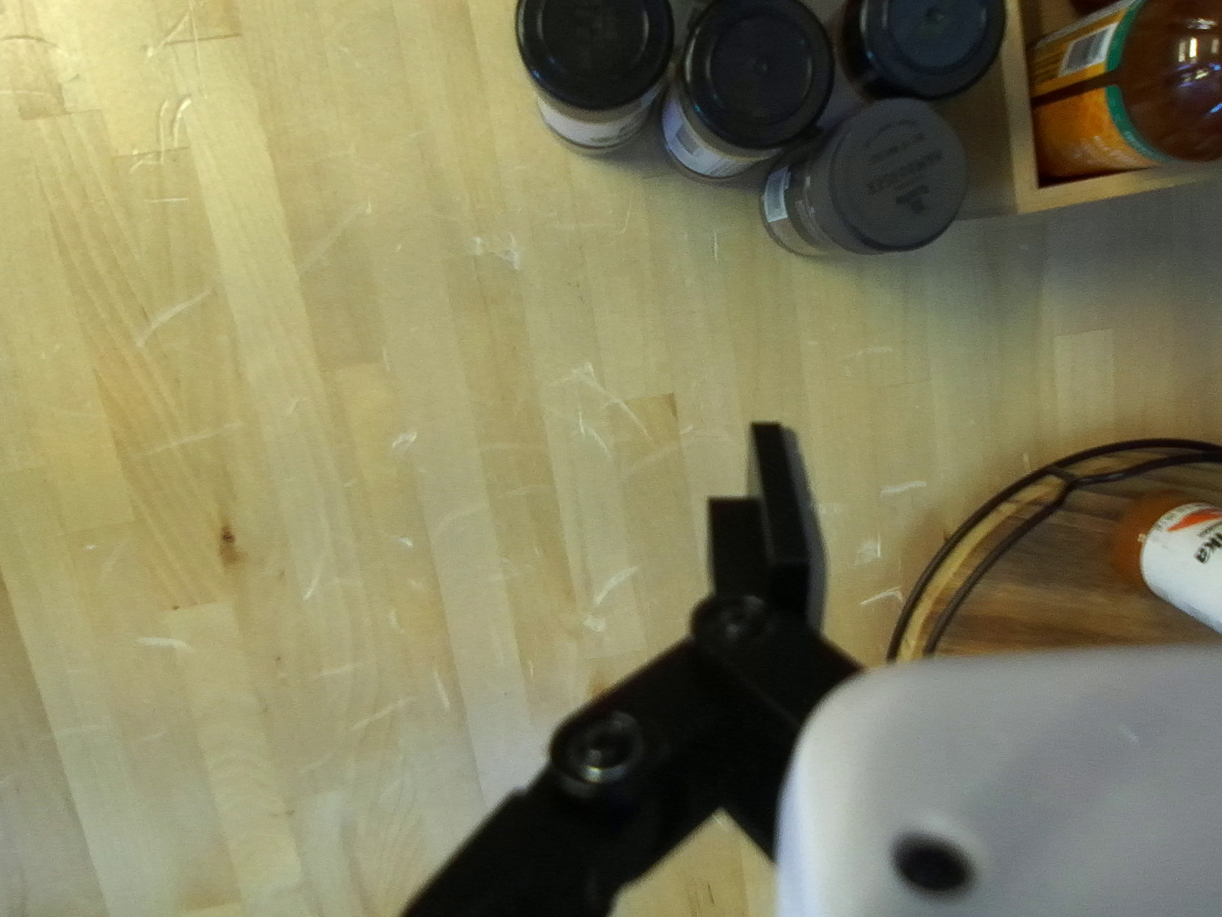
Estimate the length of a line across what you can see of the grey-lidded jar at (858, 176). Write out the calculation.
Real size ≈ 4.0 cm
Endpoints: (831, 133), (904, 250)
Size in the image = √((904 - 831)² + (250 - 133)²) = 138 px
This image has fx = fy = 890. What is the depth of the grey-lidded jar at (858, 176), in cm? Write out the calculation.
Distance = focal length · real size / size in the image = 890 · 4.0 / 138 = 25.8 cm
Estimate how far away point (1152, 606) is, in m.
0.393
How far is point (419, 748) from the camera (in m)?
0.399
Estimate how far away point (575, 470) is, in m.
0.382
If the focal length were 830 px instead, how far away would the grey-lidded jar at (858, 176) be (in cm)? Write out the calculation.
Distance = focal length · real size / size in the image = 830 · 4.0 / 138 = 24.1 cm
